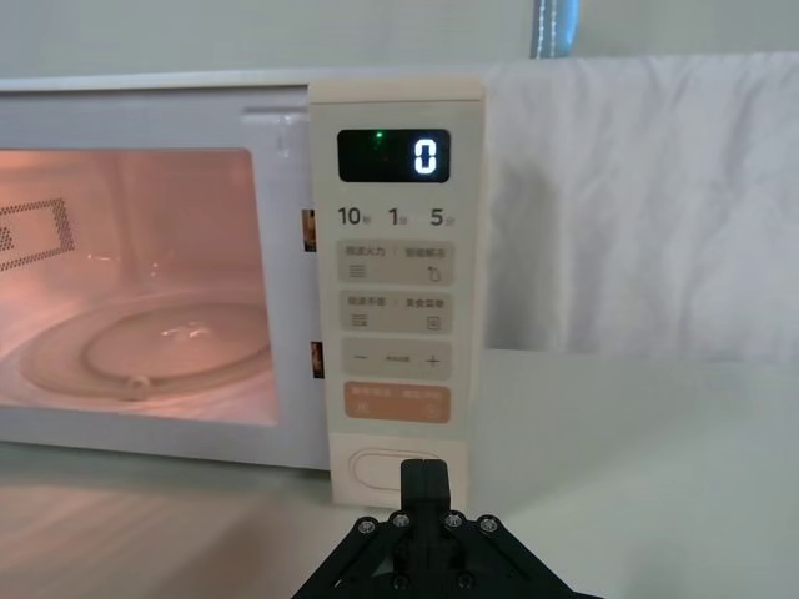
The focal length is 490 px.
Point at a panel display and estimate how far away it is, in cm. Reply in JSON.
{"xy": [425, 155], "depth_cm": 22.8}
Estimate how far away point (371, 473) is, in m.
0.29
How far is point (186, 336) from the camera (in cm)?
45.0
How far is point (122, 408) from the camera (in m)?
0.34
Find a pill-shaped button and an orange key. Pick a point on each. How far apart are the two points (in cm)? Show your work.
Pill-shaped button: pixel (390, 469), depth ≈ 29.1 cm
Orange key: pixel (400, 402), depth ≈ 27.4 cm
Offset in the image plane ≈ 4.4 cm
Depth offset = 29.1 - 27.4 = 1.7 cm
Distance = √(offset in the image plane² + depth offset²) = √(4.4² + 1.7²) = 4.7 cm
